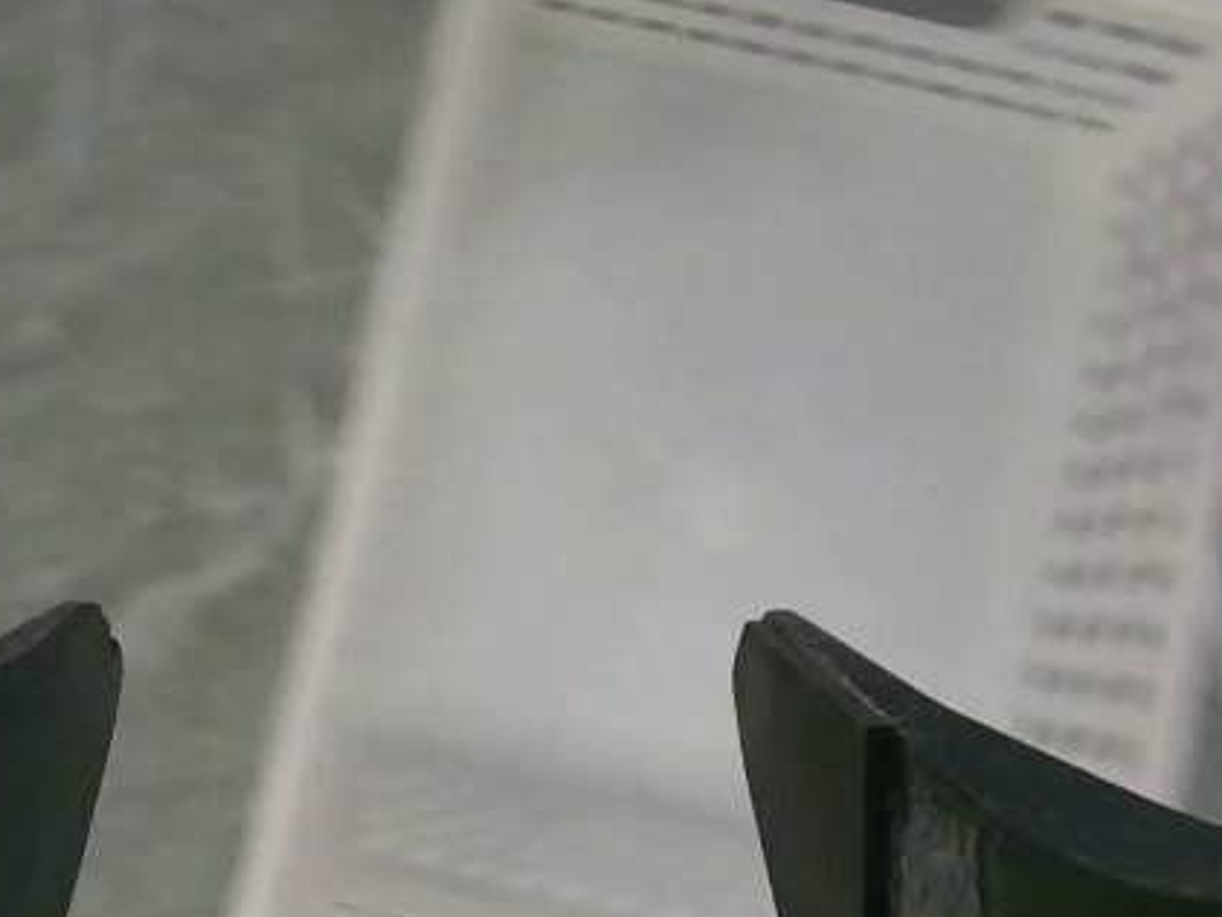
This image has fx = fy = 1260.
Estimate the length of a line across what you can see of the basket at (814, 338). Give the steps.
True size: about 23.9 cm
Edges: (349, 413), (1215, 608)
Size in pixels = sqrt((1215 - 349)^2 + (608 - 413)^2) = 888 px
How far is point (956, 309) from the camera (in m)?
0.387
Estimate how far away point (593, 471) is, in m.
0.383
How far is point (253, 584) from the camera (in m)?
0.379
